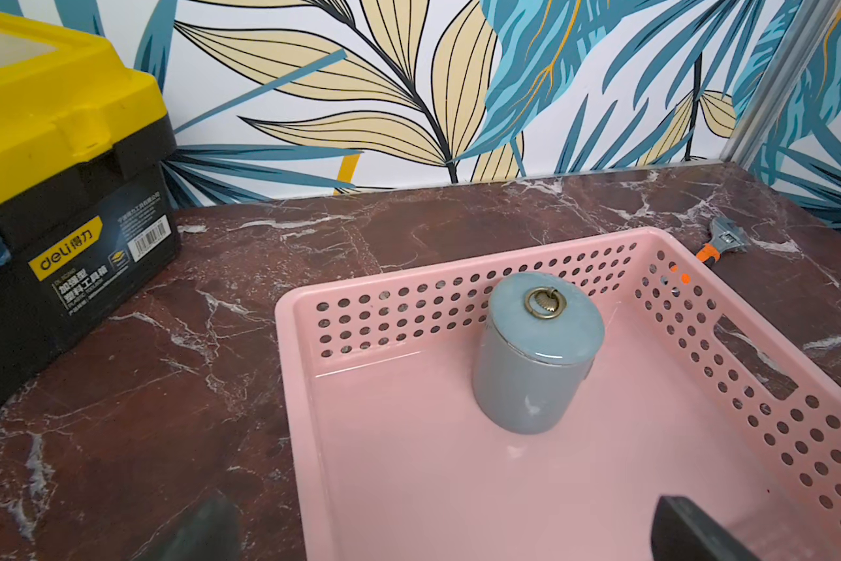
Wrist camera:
To bring the blue-grey canister over to the basket at <495, 522>, does the robot need to move it down or up in the image?
Answer:
Down
Say left or right: where is the basket at <495, 522> relative to the gripper in the picture?
Answer:
Right
Could you check whether the blue-grey canister is right or left of the gripper in this image?
Answer:
Right
Can you tell me whether moving the gripper 9 centimetres forward would bring its fingertips beyond the blue-grey canister?
Answer:
No
